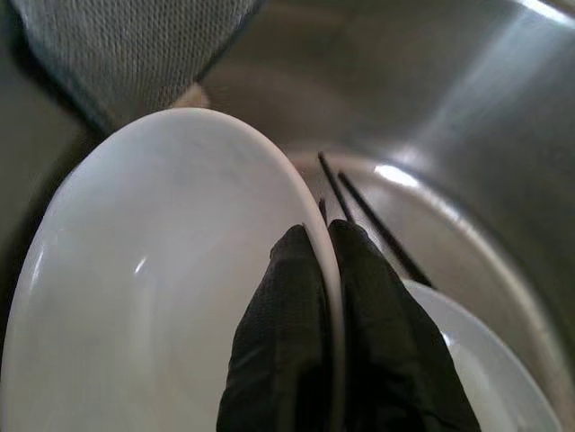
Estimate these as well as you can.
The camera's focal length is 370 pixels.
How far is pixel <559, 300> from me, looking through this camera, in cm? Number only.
26.2
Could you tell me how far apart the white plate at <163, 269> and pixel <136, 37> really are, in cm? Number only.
8.9
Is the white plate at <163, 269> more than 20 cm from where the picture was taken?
No
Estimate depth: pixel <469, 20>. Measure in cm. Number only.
21.7
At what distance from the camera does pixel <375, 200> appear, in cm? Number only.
28.8
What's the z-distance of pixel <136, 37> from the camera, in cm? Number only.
13.3
